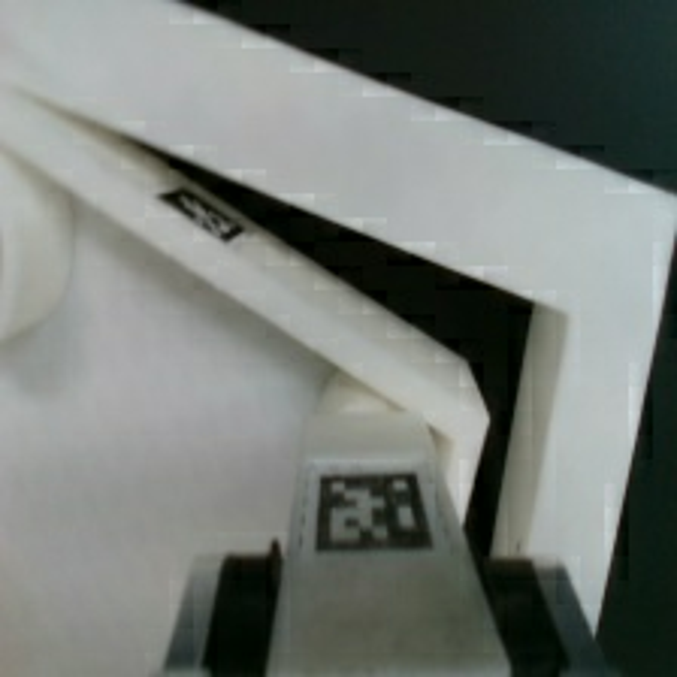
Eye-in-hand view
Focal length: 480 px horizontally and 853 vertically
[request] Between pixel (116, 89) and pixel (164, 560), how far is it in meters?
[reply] 0.073 metres.
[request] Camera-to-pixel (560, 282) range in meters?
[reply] 0.111 metres.
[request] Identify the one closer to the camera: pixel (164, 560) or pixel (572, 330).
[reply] Pixel (572, 330).
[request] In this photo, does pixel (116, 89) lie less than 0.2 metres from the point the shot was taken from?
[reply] Yes.
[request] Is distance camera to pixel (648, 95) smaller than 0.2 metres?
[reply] Yes.
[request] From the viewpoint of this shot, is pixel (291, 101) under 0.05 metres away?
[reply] No.
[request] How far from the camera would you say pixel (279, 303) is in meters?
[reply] 0.118 metres.
